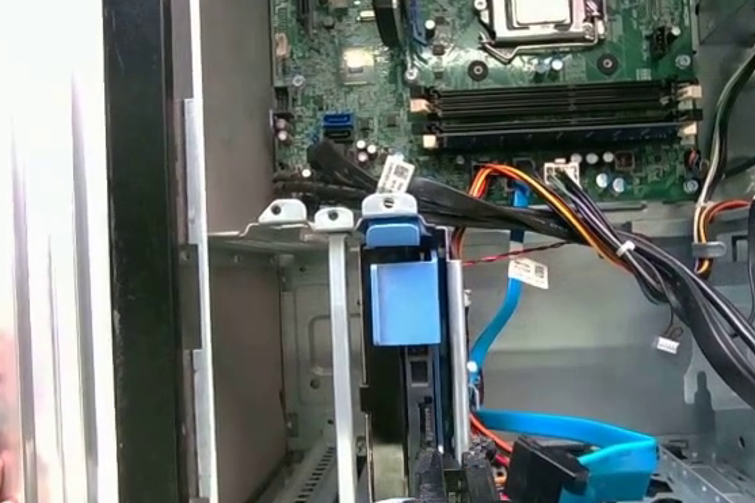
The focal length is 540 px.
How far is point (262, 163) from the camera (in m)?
0.284
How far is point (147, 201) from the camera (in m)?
0.155
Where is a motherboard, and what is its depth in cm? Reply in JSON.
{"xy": [457, 52], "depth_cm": 31.1}
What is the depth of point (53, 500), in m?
0.334
